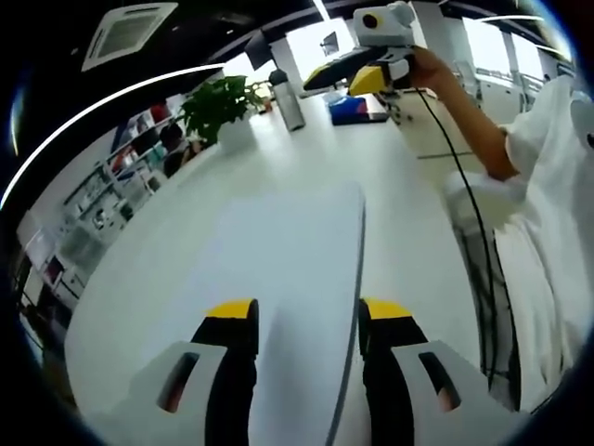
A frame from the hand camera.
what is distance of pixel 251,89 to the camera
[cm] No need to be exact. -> About 59 centimeters.
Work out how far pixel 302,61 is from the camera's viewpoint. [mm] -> About 3815 millimeters.
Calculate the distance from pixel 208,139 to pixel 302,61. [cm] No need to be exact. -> About 486 centimeters.
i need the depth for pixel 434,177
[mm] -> About 1472 millimeters.
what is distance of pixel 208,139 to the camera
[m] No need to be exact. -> About 0.62 meters.
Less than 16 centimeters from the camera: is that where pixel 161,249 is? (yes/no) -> No.
